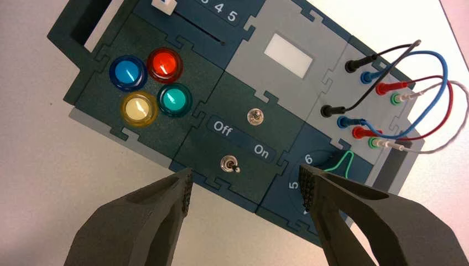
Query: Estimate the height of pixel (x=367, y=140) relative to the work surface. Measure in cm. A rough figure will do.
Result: 9
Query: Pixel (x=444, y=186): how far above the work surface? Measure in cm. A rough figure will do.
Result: 0
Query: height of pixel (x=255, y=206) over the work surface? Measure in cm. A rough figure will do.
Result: 9
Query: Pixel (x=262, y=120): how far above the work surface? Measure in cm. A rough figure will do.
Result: 9
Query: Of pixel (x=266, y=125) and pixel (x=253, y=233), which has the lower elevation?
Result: pixel (x=253, y=233)
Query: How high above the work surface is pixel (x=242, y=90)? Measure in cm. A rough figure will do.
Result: 9
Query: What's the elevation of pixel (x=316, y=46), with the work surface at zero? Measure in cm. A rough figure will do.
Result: 9
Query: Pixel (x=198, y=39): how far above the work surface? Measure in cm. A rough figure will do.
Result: 9
